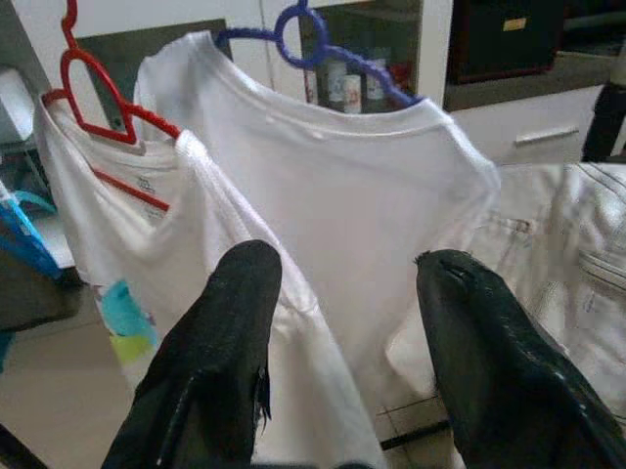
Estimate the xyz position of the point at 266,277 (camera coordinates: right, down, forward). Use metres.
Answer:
(-0.011, 0.010, 0.086)

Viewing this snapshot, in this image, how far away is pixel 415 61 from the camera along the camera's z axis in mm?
828

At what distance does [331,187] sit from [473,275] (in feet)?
0.786

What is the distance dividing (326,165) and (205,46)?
0.418 ft

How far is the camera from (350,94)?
85.9 cm

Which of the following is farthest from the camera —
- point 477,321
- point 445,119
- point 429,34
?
point 429,34

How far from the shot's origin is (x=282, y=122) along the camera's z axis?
299 mm

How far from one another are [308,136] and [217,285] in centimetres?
23.5

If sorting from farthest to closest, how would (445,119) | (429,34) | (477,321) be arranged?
(429,34) → (445,119) → (477,321)

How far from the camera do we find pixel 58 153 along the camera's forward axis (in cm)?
34.0

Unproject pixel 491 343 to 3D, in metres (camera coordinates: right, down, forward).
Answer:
(0.029, 0.018, 0.065)

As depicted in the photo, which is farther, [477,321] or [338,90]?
[338,90]

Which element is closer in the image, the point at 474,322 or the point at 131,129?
the point at 474,322

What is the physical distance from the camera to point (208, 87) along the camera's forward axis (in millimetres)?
308

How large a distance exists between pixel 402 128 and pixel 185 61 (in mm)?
176

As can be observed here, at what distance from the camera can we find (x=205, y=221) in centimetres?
25.9

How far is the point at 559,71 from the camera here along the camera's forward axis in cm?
95.9

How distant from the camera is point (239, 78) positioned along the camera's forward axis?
297mm

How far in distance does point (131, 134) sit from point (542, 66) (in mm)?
973

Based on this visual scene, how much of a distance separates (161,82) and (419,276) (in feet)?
0.966

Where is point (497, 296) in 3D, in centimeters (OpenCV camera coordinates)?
(3.3, 1.1, 7.2)

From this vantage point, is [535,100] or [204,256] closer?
[204,256]

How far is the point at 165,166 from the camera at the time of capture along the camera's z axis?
0.296 m
